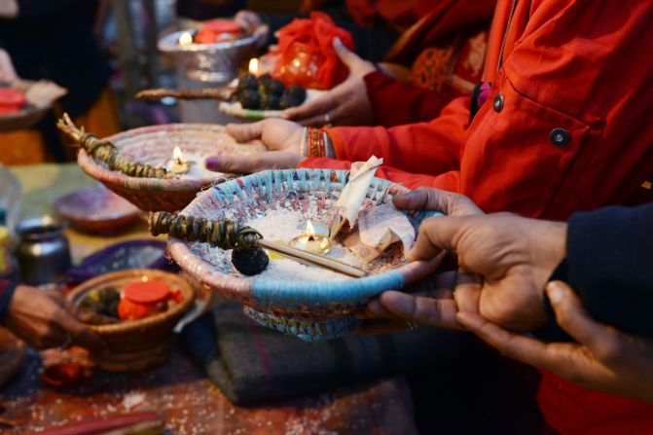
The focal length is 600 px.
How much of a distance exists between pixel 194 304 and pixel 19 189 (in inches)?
41.8

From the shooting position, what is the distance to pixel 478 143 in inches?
35.2

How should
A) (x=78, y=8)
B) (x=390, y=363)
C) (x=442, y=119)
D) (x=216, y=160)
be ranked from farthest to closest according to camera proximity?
(x=78, y=8) → (x=390, y=363) → (x=442, y=119) → (x=216, y=160)

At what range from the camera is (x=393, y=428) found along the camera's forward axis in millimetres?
1432

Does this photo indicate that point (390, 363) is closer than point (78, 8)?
Yes

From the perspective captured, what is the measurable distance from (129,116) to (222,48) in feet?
7.90

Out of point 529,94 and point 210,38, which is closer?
point 529,94

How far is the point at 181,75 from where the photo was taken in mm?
2371

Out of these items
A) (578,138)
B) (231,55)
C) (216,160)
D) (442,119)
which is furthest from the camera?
(231,55)

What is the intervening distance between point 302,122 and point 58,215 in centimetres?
135

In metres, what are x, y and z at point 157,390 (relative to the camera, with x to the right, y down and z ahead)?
(-0.44, 0.45, 1.56)

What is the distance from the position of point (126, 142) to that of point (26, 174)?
1.78 meters

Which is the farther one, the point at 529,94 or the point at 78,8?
the point at 78,8

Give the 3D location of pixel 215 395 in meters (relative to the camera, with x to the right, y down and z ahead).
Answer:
(-0.28, 0.46, 1.54)

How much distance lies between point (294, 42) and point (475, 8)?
513 mm

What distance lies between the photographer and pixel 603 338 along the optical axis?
2.12 feet

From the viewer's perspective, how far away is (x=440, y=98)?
159cm

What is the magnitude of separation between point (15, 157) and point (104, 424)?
99.3 inches

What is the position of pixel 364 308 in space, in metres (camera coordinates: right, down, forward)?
(0.05, 0.11, 0.76)

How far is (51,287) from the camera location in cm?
193

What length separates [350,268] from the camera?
786 mm

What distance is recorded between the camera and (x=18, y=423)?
143 cm

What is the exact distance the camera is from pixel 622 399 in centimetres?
93
